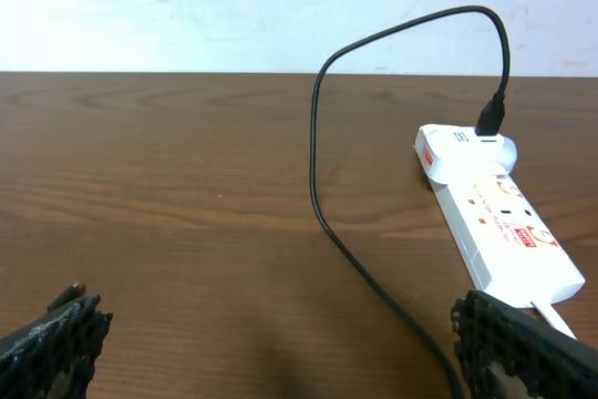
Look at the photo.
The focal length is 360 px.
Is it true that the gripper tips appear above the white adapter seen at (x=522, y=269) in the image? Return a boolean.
False
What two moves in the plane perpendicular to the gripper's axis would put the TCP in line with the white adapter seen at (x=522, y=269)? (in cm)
16.4 right and 6.9 down
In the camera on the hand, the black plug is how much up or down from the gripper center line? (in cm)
1.4 up
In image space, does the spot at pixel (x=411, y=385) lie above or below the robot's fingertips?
Below
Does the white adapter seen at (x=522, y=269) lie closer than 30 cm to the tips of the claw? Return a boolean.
True
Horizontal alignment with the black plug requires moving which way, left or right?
right
